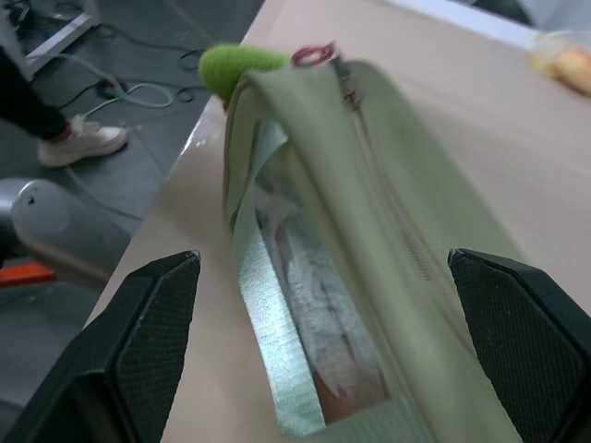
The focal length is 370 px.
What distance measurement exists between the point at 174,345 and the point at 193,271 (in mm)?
22

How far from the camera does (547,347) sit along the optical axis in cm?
6.4

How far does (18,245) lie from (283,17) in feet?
1.47

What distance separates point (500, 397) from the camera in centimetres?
7.9

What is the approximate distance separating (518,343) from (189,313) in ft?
0.24

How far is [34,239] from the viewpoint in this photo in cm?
41.3

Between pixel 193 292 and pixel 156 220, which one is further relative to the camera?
pixel 156 220

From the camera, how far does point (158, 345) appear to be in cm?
7.1

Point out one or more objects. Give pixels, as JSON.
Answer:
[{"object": "pouch", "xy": [368, 240]}, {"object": "pinkish clasp", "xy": [314, 53]}]

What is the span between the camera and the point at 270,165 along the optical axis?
169 millimetres

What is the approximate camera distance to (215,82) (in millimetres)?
203

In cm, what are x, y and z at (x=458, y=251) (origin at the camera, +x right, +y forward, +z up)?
(4.6, 10.0, -0.8)

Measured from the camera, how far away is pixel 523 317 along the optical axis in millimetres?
71

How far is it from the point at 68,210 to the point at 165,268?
1.403 ft

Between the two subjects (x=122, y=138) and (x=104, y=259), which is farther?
(x=122, y=138)

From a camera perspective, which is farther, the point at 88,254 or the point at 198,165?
the point at 88,254

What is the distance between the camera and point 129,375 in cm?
6.0

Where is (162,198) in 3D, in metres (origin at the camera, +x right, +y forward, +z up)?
(-0.104, 0.301, 0.019)
